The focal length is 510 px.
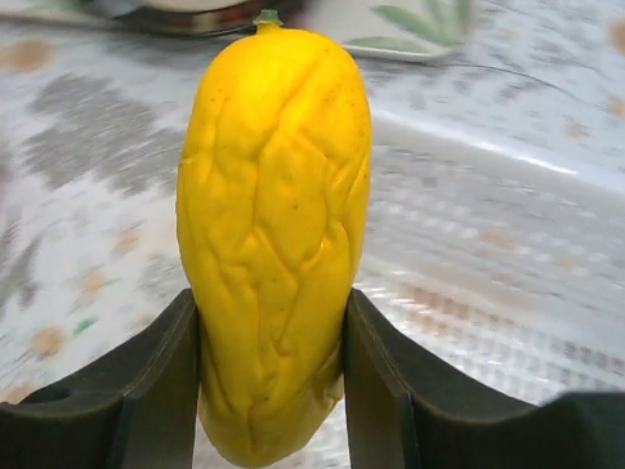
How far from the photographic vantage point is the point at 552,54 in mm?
384

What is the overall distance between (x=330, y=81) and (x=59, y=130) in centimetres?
28.7

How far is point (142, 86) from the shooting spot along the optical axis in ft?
1.149

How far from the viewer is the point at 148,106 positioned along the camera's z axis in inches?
13.61

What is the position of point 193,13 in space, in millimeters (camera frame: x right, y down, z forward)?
(-82, -152, 343)

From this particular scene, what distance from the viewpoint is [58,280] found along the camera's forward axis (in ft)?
0.988

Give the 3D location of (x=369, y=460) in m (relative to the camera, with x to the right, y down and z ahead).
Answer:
(0.012, 0.048, 0.108)

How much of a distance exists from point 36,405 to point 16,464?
0.019 metres

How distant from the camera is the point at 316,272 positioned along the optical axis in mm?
117

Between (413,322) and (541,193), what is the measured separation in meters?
0.106

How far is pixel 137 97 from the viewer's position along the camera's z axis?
1.139ft

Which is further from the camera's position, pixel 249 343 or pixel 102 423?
pixel 249 343

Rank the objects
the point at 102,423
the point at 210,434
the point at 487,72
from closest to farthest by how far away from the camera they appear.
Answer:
the point at 102,423, the point at 210,434, the point at 487,72

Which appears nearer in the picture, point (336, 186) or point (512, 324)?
point (336, 186)

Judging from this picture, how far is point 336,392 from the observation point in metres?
0.140

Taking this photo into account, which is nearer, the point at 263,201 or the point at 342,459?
the point at 263,201

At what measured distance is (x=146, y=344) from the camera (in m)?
0.098

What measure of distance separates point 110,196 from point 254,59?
244 millimetres

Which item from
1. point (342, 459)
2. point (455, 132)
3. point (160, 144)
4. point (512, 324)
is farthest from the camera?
point (160, 144)

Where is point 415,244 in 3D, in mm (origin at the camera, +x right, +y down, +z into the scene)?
(60, 6, 303)

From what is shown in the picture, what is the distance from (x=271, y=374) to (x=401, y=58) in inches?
12.06

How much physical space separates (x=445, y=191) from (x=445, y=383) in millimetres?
188

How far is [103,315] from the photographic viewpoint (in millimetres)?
296
